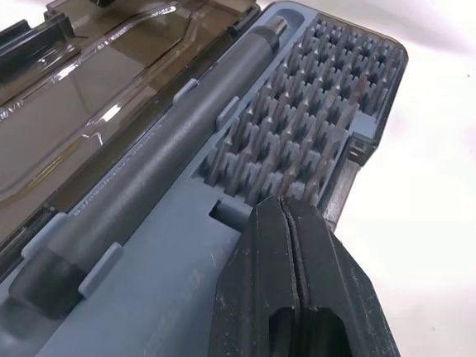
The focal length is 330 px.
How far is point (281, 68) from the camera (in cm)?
14.0
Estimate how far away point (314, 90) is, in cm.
13.7
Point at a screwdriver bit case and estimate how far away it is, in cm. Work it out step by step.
Location: (296, 137)
Opposite edges: (2, 181), (352, 181)
Apparent size = 352 - 2 = 350 px
True size: about 12.1 cm
Distance from the camera = focal length * true size / apparent size = 330 * 12.1 / 350 = 11.4 cm
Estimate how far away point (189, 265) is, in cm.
9.3
